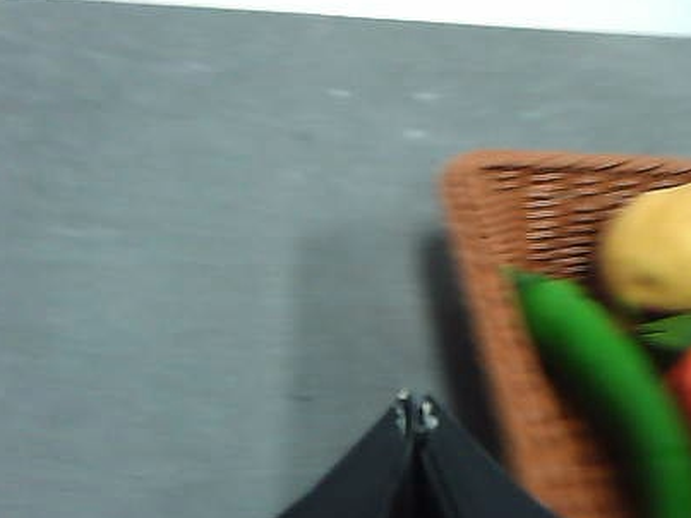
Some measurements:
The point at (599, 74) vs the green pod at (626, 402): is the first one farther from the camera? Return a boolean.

true

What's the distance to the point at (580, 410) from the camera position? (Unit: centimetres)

Depth: 28.3cm.

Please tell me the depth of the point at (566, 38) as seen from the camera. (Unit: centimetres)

Roughly 73.4cm.

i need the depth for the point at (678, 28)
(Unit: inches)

The point at (678, 28) sits about 30.0in away.

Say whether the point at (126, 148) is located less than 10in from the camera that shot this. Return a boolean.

false

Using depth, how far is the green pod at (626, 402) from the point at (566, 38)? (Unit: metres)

Roughly 0.555m in a straight line.

